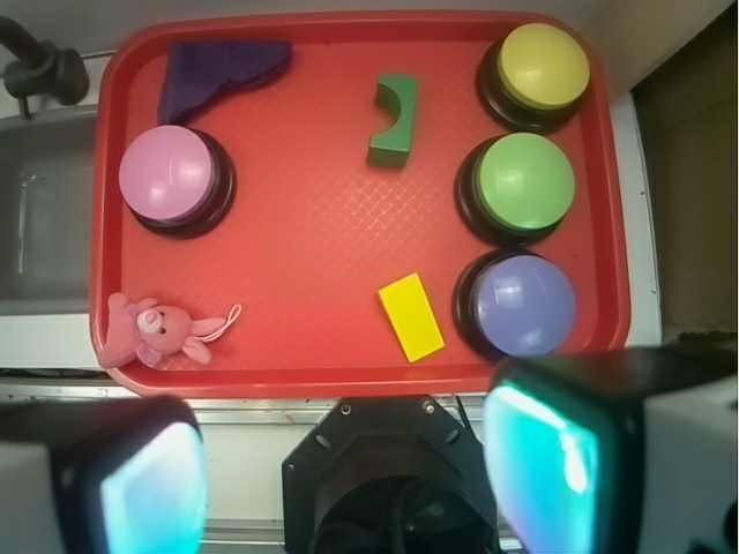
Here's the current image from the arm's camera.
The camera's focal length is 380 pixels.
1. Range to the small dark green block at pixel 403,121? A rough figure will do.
27 centimetres
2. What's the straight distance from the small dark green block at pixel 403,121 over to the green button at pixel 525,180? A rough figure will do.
10 centimetres
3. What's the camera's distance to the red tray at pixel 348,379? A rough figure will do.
28 centimetres
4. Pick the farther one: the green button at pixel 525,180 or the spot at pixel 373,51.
the spot at pixel 373,51
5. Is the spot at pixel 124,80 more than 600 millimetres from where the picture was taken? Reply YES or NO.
NO
